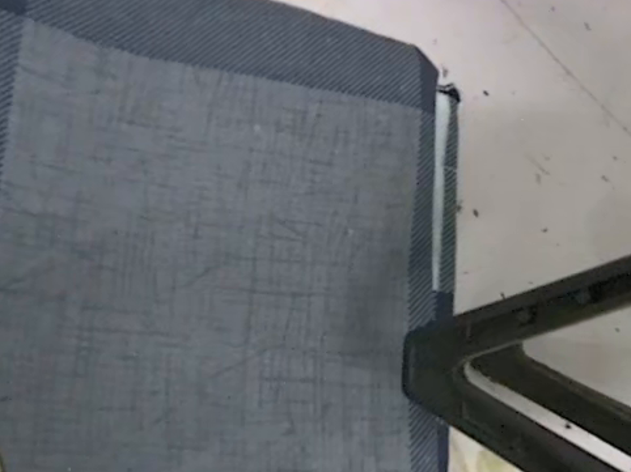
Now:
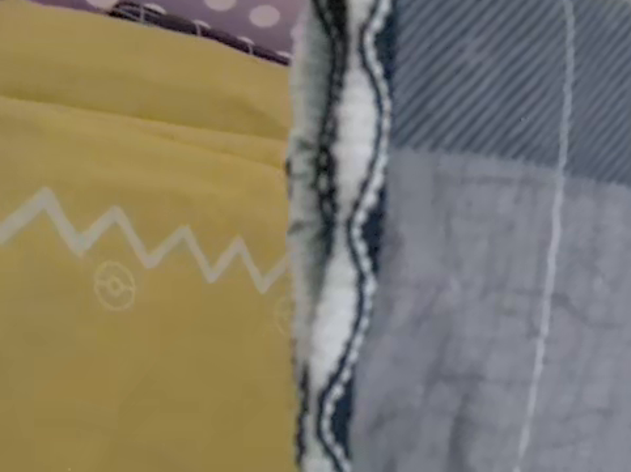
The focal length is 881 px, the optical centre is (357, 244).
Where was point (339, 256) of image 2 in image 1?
moved
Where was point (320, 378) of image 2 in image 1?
moved
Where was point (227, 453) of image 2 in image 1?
out of view
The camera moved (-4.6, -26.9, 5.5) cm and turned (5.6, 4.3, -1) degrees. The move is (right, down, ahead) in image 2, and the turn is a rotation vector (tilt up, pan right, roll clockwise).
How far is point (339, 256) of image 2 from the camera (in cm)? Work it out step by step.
In image 1: it moved, so can't triangulate
Estimated depth ≈ 8.6 cm
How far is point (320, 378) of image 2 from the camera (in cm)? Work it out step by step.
In image 1: it moved, so can't triangulate
Estimated depth ≈ 8.3 cm
